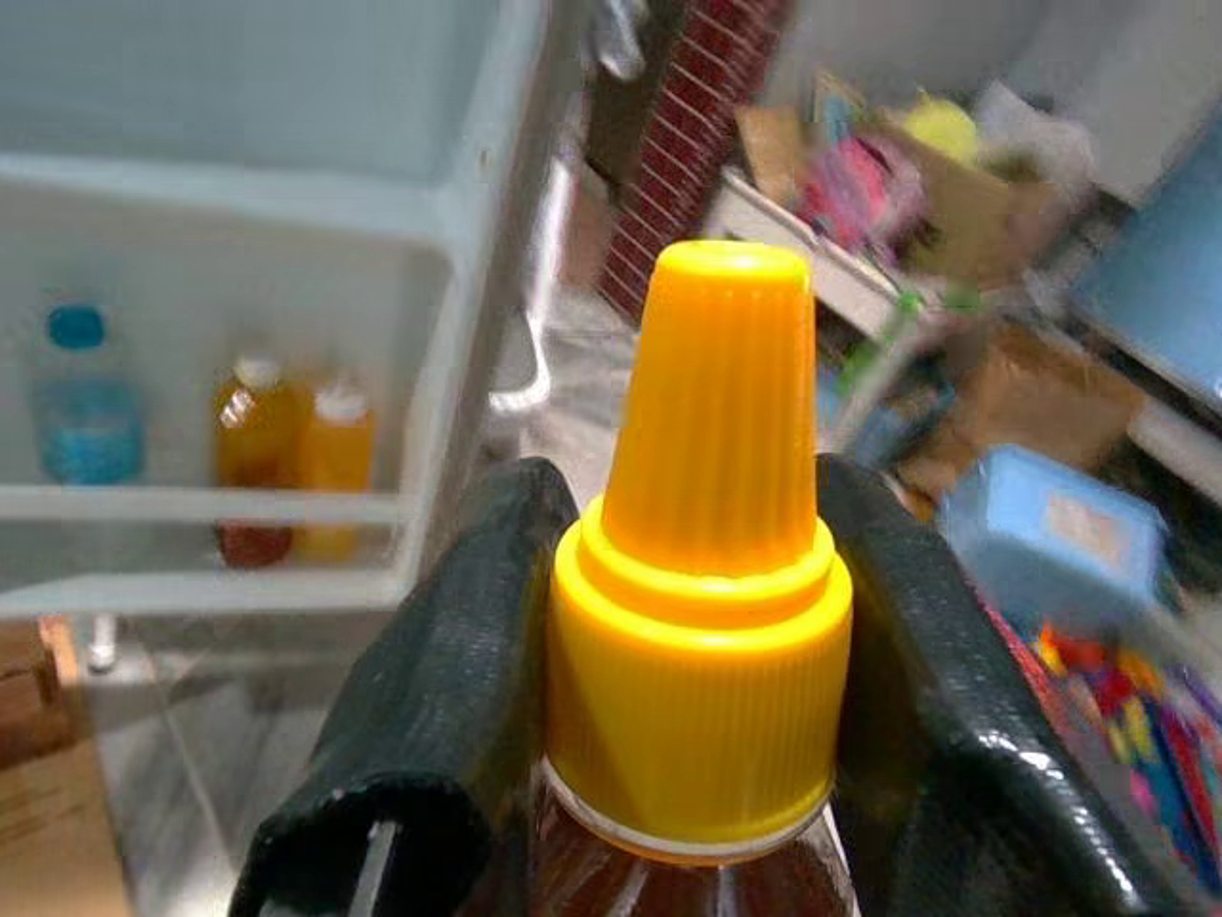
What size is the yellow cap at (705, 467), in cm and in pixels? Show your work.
Actual size: about 5.4 cm
Edges: (689, 854), (715, 243)
Size in pixels = sqrt((715 - 689)^2 + (854 - 243)^2) = 612 px
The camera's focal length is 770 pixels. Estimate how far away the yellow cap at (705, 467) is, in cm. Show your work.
Distance from the camera = focal length * actual size / size in pixels = 770 * 5.4 / 612 = 6.8 cm
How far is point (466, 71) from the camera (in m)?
0.43
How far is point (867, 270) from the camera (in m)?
1.24
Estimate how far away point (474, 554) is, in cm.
7.0
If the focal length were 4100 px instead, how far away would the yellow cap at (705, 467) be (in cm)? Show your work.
Distance from the camera = focal length * actual size / size in pixels = 4100 * 5.4 / 612 = 36.2 cm
